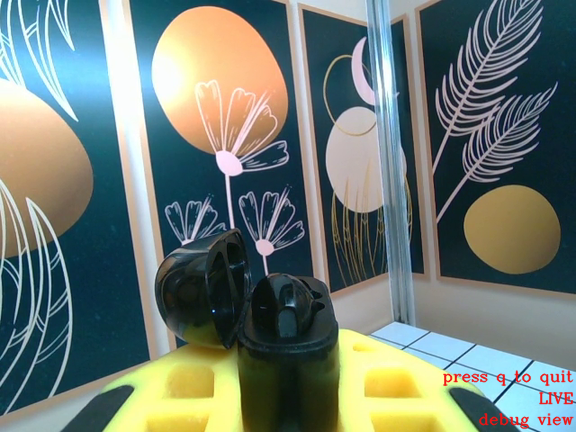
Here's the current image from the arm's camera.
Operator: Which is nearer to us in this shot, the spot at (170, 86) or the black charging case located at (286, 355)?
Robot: The black charging case located at (286, 355).
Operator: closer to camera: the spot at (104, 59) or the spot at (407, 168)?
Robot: The spot at (104, 59).
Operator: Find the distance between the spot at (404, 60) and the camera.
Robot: 83.6 centimetres.
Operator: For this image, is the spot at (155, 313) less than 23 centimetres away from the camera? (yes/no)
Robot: No.
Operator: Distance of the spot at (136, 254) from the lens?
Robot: 53.9 centimetres.
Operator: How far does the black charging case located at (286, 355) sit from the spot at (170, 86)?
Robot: 59.1 centimetres.
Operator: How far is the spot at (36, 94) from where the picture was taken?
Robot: 46.2 centimetres.
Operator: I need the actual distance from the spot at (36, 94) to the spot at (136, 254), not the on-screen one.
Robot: 25.2 centimetres.
